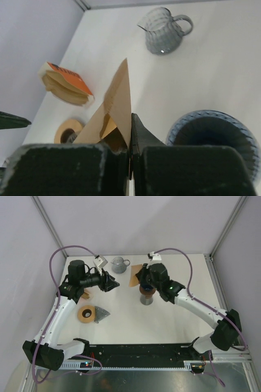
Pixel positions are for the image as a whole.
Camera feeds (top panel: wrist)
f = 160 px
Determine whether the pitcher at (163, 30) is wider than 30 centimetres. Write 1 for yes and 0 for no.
0
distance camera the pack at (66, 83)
The pack at (66, 83) sits about 49 centimetres away.
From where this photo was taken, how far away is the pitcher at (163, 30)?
About 39 centimetres from the camera.
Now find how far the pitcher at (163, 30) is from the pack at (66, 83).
They're about 32 centimetres apart.
